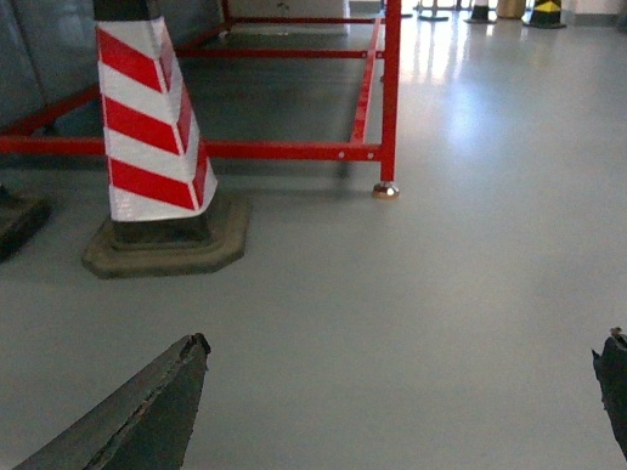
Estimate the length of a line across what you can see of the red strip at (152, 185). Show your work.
Real size ≈ 17.6 cm
Edges: (110, 172), (190, 198)
Size in the image = sqrt((190 - 110)^2 + (198 - 172)^2) = 84 px
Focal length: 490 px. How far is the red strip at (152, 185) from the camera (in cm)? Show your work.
Distance from the camera = focal length * real size / size in the image = 490 * 17.6 / 84 = 102.7 cm
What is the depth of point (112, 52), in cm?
96.4
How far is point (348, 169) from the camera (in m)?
1.605
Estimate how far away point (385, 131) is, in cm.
134.2
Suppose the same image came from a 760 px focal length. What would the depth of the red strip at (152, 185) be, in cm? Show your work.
Distance from the camera = focal length * real size / size in the image = 760 * 17.6 / 84 = 159.2 cm
